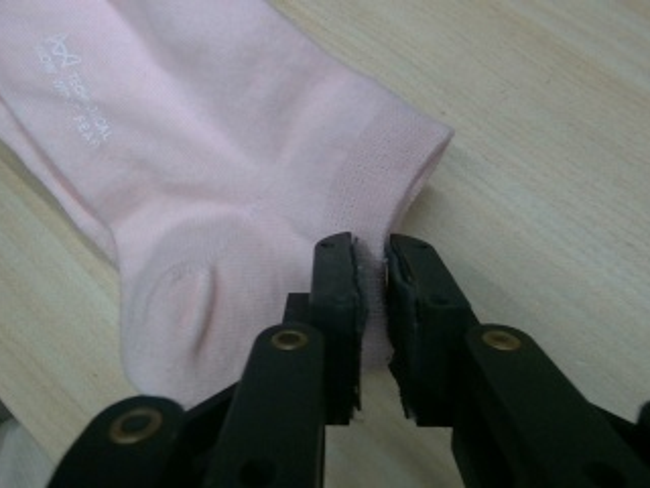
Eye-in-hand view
Measured from the camera, the pink sock at pixel 210,184 is 10 centimetres away.
From the viewpoint of this photo, point 551,350 is 11 centimetres away.
The distance from the camera to point 640,51 comes out to 13 centimetres.
Measured from the camera, point 120,151 is 11 centimetres away.
